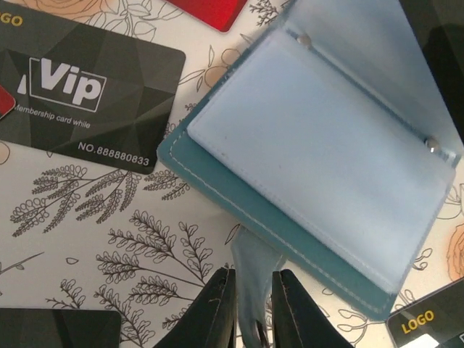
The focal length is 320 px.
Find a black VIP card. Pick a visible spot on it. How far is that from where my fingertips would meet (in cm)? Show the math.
Where the fingertips would meet: at (256, 286), depth: about 9.5 cm
Black VIP card: at (89, 79), depth: about 12.4 cm
Forward = object depth - fingertip depth = 12.4 - 9.5 = 2.9 cm
Right of the fingertips: about -6.6 cm
Down from the fingertips: about -7.2 cm
Straight-line distance = sqrt(forward^2 + right^2 + down^2) = sqrt(2.9^2 + (-6.6)^2 + (-7.2)^2) = 10.2 cm
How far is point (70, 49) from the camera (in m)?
0.12
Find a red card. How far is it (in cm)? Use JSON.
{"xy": [220, 18], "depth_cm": 13.5}
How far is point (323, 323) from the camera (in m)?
0.06
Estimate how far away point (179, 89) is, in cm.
12.9
